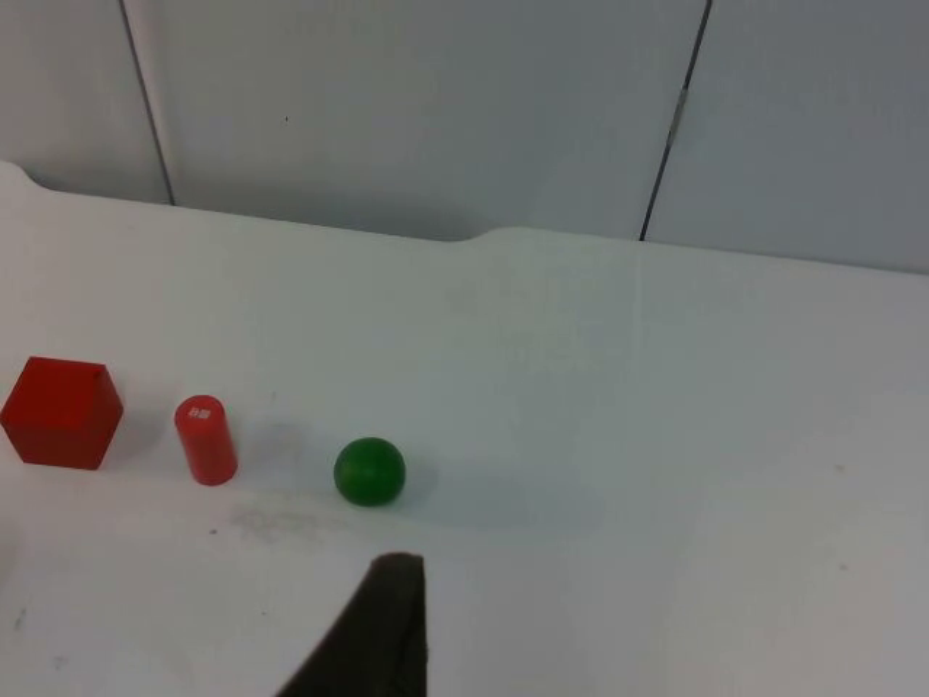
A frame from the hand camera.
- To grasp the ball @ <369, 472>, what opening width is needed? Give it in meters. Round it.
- roughly 0.04m
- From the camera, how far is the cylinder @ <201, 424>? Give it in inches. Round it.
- roughly 20in
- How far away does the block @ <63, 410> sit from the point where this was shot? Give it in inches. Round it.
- roughly 21in
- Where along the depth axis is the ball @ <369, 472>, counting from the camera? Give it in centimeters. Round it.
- roughly 53cm
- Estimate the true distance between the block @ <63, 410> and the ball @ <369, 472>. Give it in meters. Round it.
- roughly 0.19m
